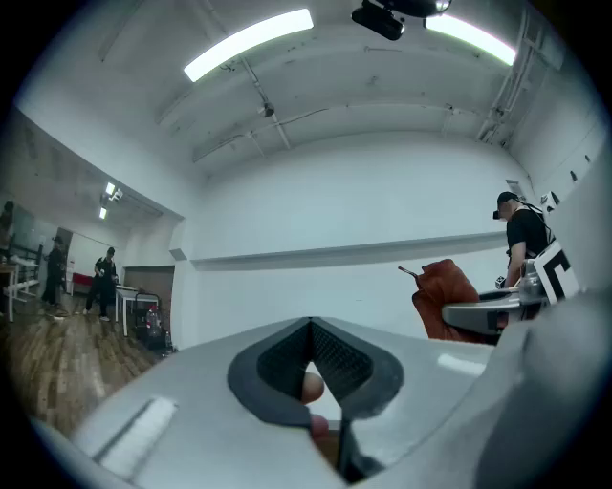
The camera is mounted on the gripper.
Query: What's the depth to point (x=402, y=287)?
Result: 3.6 ft
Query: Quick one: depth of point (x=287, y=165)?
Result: 5.6 ft
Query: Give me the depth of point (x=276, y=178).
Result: 5.5 ft
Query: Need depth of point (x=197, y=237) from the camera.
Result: 5.8 ft
